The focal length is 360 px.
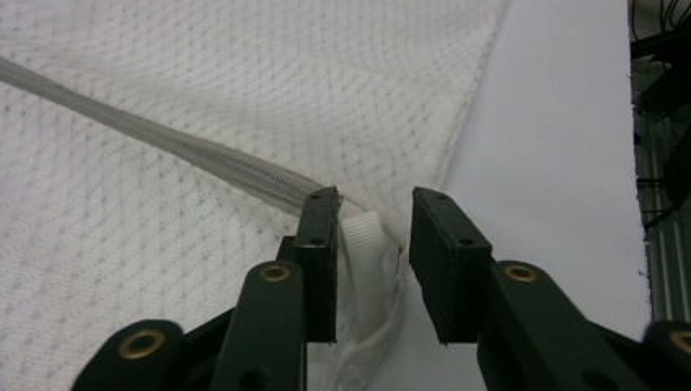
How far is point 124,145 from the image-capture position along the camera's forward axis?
0.14 m

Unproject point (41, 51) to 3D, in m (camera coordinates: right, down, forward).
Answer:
(-0.139, -0.066, 0.161)

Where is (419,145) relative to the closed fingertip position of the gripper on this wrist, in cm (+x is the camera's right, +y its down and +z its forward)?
(2.3, -2.8, 4.1)

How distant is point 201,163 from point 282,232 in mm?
49

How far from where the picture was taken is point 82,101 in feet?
0.50

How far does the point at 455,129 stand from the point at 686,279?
41.33 inches

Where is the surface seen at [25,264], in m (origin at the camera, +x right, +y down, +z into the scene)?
(-0.110, 0.024, 0.121)

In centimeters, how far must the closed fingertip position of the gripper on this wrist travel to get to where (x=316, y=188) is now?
2.3

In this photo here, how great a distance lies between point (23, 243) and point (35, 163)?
29 mm

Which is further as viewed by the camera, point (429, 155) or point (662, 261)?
point (662, 261)

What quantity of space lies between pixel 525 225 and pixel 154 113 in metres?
0.16

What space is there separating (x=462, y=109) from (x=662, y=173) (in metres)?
1.20

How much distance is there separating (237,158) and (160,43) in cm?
8.6

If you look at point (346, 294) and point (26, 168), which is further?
point (26, 168)

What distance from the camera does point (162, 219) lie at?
119 millimetres

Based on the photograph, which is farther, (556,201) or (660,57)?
(660,57)

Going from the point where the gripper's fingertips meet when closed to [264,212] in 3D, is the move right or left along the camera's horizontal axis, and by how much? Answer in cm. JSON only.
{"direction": "left", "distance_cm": 3.6}

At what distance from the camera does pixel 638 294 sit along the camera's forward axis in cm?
12.7

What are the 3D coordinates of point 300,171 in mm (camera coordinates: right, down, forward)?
(-15, -8, 124)

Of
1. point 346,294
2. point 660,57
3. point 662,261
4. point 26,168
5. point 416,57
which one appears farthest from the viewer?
point 660,57

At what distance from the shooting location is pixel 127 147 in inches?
5.46

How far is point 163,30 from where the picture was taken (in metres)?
0.17

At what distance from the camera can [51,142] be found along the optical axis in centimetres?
13.3

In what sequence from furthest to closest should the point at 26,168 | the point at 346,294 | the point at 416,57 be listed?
the point at 416,57, the point at 26,168, the point at 346,294

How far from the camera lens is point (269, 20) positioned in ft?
0.60

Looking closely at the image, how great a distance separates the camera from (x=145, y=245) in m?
0.12

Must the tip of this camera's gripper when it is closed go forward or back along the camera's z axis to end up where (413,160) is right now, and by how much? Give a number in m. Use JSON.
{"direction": "forward", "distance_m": 0.035}
